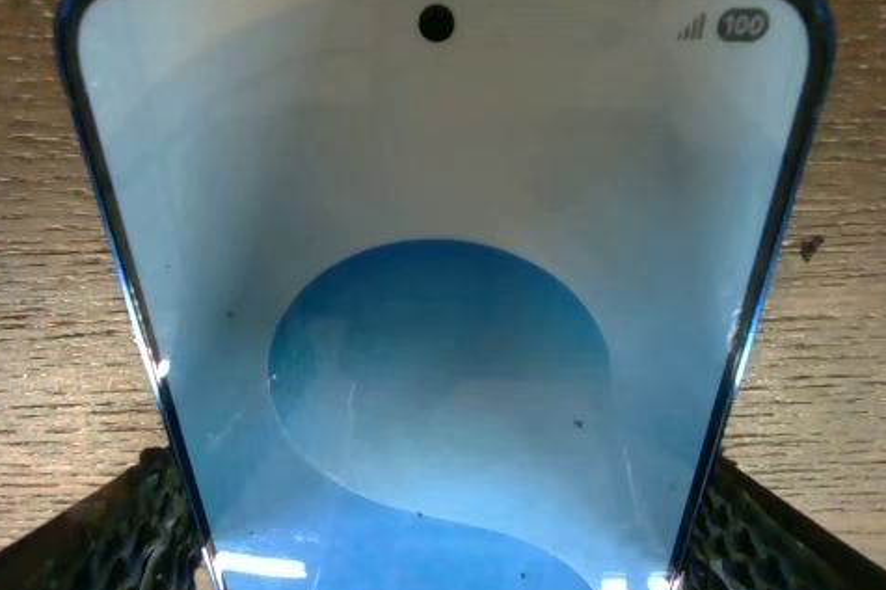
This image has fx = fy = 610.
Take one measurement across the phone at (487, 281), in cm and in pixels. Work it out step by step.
Real span ≈ 7.4 cm
Endpoints: (121, 281), (767, 281)
Apparent span = 767 − 121 = 646 px
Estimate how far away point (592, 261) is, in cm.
6.6
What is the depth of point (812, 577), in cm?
6.3
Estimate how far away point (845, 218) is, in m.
0.076
